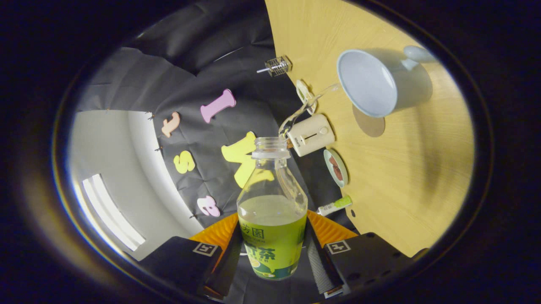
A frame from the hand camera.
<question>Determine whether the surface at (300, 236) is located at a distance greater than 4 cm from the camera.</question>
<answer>Yes</answer>
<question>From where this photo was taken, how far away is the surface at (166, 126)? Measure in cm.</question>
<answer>Approx. 98 cm</answer>
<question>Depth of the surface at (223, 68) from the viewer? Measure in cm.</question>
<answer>Approx. 75 cm</answer>
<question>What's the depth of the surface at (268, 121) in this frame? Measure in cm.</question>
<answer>Approx. 79 cm</answer>
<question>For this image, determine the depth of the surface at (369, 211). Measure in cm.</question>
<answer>Approx. 44 cm</answer>
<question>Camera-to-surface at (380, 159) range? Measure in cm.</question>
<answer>Approx. 28 cm</answer>
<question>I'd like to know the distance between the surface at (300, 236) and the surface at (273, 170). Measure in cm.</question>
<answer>Approx. 7 cm</answer>
